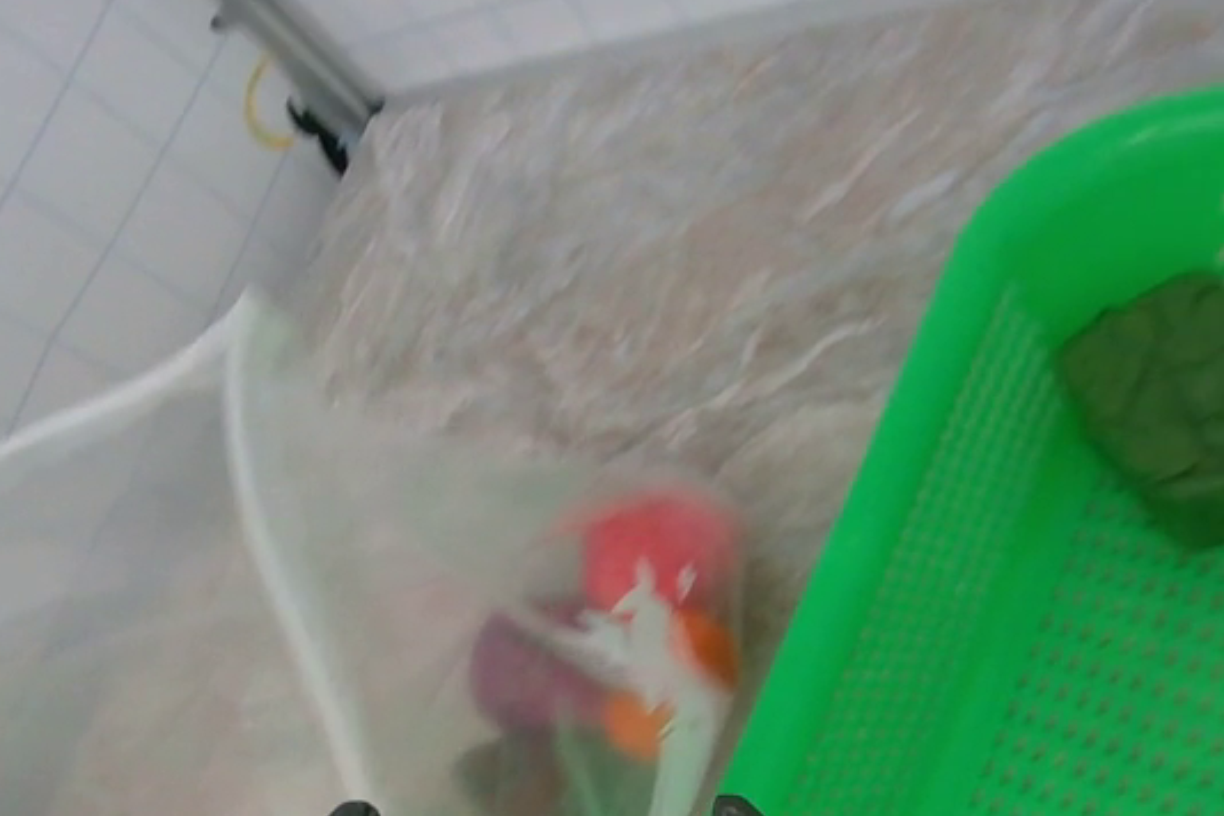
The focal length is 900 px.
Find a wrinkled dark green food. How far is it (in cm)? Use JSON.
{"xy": [1151, 374], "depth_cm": 29.1}
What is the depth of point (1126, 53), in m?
0.402
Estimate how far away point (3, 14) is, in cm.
61.3
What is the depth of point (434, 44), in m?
0.728
